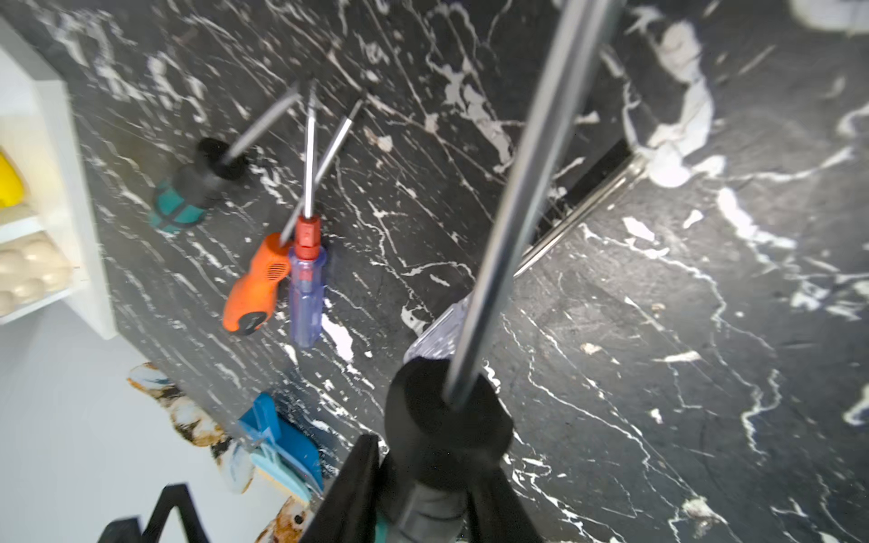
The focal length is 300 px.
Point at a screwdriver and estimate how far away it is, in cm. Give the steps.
Pixel: (309, 255)
Edge pixels: (307, 347), (310, 89)
Span in the image = √((310 - 307)² + (347 - 89)²) = 258 px
Physical span ≈ 15.8 cm
Depth = focal length × physical span / span in the image = 300 × 15.8 / 258 = 18.4 cm
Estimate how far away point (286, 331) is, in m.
0.258
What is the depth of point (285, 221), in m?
0.191
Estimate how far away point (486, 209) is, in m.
0.129
